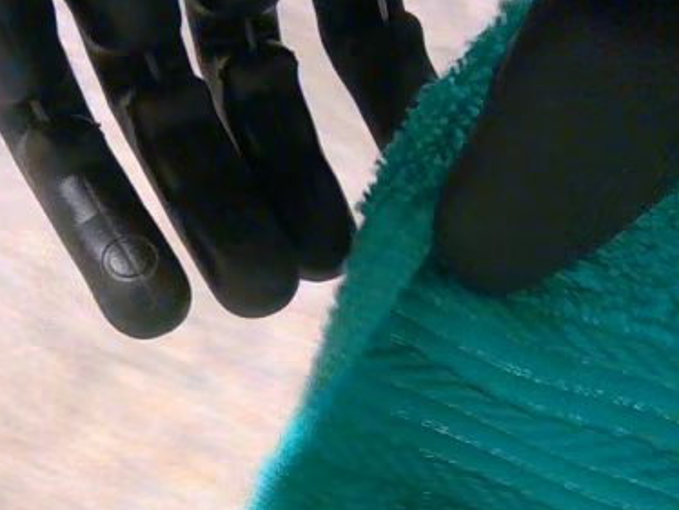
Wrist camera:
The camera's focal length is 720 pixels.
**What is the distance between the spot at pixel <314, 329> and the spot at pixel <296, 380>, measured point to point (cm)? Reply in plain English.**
Just about 4.4 centimeters.

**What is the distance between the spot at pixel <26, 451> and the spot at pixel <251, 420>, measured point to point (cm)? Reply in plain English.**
Just about 16.7 centimeters.

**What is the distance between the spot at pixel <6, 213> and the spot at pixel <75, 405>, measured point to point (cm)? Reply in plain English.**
Just about 14.8 centimeters.

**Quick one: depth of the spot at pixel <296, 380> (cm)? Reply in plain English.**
Approximately 56.9 centimeters.

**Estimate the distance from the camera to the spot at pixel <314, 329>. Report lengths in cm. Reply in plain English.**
About 57.6 centimeters.

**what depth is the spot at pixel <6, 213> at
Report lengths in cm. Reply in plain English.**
The camera is 51.1 centimeters from the spot at pixel <6, 213>.

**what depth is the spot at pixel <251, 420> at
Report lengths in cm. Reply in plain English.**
Close to 55.5 centimeters.

